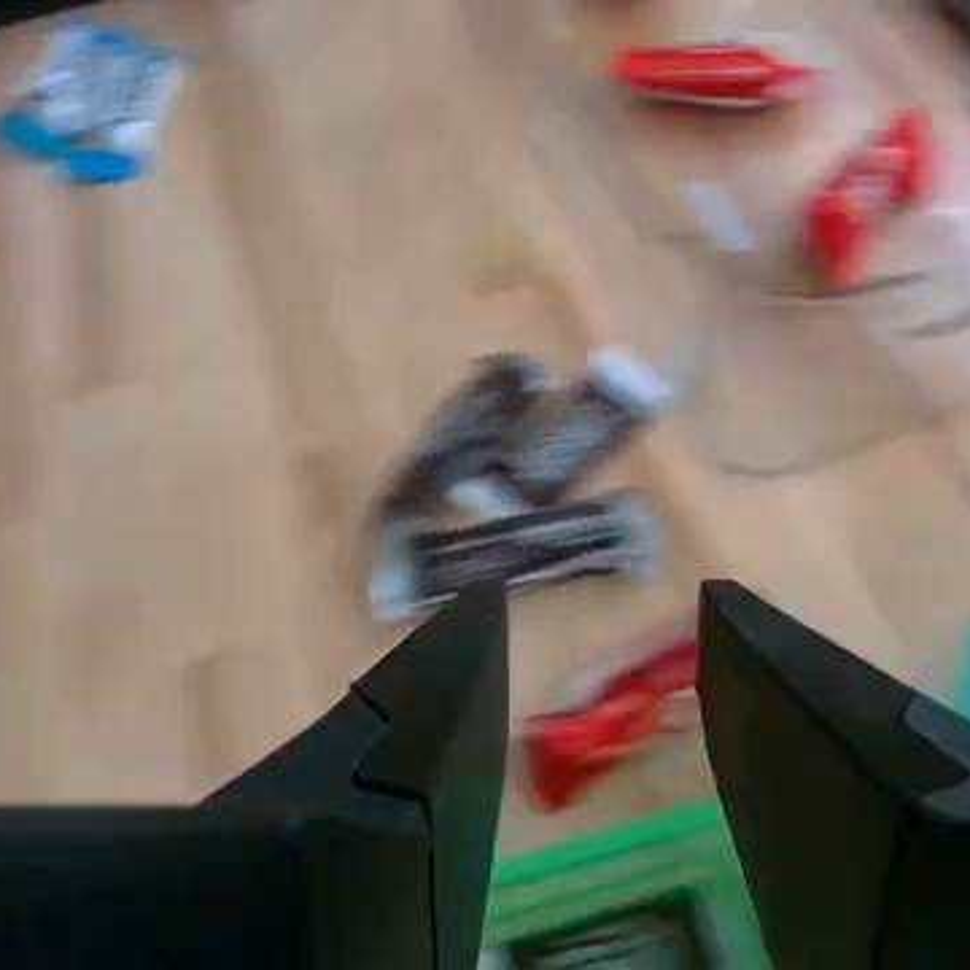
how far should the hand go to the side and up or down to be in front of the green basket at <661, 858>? Move the gripper 1.8 cm to the right and 10.4 cm down.
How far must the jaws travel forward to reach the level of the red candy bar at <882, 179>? Something like 26.6 cm.
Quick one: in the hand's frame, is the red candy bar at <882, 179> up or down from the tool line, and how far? 4.5 cm up in the tool frame.
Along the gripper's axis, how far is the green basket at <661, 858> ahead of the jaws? That'd be 7.0 cm.
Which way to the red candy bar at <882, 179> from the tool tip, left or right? Right!
